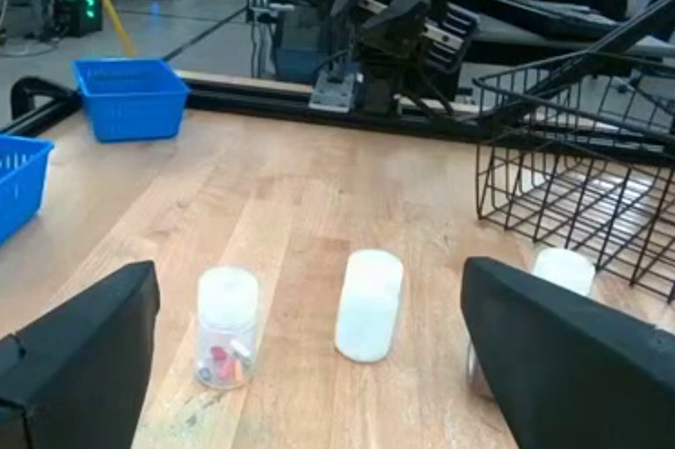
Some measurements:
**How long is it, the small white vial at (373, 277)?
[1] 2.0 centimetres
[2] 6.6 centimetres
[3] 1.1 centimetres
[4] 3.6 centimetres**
[2]

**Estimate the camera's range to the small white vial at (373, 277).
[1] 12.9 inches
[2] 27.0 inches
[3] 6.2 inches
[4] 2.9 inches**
[1]

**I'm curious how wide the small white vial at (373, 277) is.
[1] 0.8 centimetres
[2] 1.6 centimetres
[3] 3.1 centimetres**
[3]

